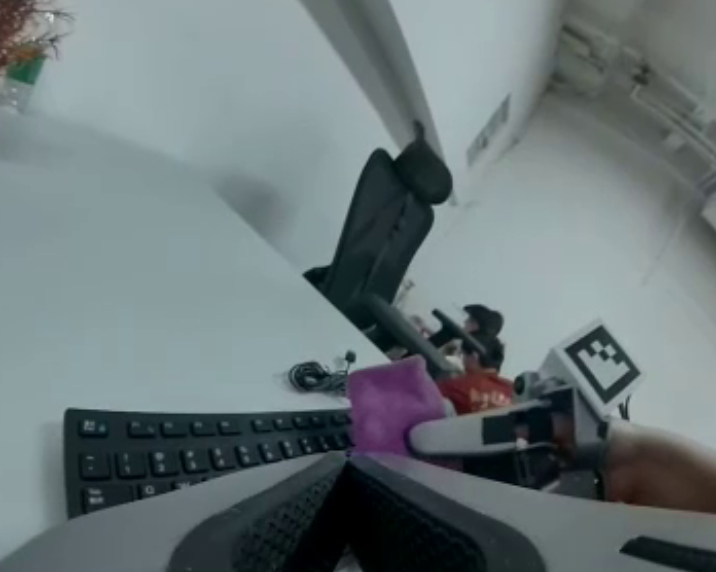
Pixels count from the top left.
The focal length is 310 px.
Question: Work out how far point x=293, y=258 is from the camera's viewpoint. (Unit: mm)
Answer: 1552 millimeters.

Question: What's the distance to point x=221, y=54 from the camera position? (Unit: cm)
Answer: Depth: 65.4 centimeters.

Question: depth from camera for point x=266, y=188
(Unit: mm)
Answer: I'd estimate 1108 millimeters.

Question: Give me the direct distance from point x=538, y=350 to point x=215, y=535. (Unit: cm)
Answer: My estimate is 296.9 centimeters.

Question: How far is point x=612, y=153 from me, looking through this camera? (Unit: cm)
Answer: The camera is 237.7 centimeters from point x=612, y=153.

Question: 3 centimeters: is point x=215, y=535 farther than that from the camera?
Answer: Yep

